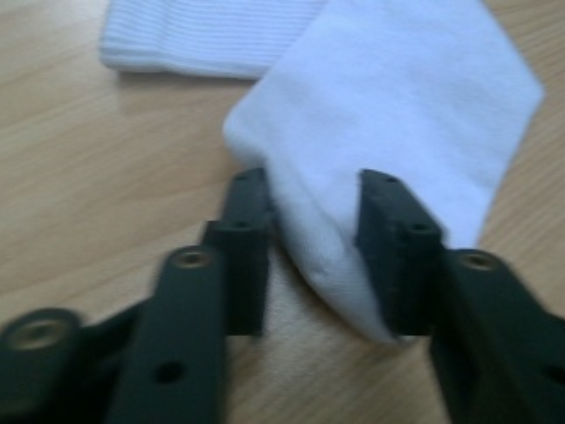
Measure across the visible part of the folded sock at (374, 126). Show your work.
True size ≈ 8.4 cm
Endpoints: (289, 48), (482, 224)
Apparent size = √((482 − 289)² + (224 − 48)²) = 261 px
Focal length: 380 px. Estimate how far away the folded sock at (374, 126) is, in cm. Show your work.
Distance from the camera = focal length × true size ÷ apparent size = 380 × 8.4 ÷ 261 = 12.2 cm
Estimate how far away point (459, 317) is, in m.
0.064
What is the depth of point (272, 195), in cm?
9.6
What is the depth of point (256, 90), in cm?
11.7
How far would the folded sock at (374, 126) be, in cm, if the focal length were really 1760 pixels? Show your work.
Distance from the camera = focal length × true size ÷ apparent size = 1760 × 8.4 ÷ 261 = 56.6 cm
